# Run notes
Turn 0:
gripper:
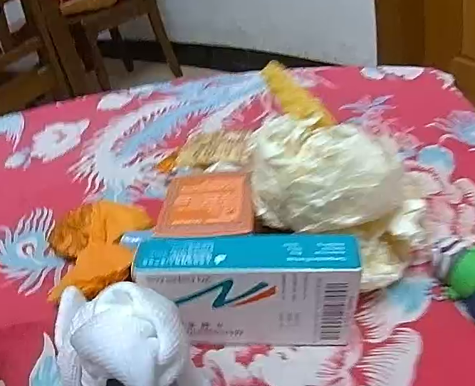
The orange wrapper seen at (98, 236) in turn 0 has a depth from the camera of 23.5 centimetres.
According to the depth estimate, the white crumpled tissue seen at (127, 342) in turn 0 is 10.3 centimetres from the camera.
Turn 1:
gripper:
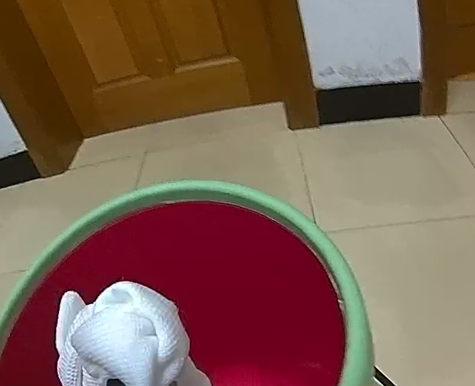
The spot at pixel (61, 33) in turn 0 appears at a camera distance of 129.5 centimetres.
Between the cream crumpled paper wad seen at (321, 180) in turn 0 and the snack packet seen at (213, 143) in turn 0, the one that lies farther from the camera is the snack packet.
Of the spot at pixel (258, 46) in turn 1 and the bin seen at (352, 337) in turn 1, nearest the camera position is the bin seen at (352, 337) in turn 1.
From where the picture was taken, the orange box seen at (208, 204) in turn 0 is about 20.2 centimetres away.
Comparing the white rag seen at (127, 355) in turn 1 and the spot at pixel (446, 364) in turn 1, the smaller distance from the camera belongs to the white rag seen at (127, 355) in turn 1.
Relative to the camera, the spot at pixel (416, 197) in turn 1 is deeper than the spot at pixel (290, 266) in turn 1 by 77.5 centimetres.
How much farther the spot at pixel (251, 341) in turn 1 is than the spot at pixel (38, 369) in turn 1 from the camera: 9.6 centimetres.
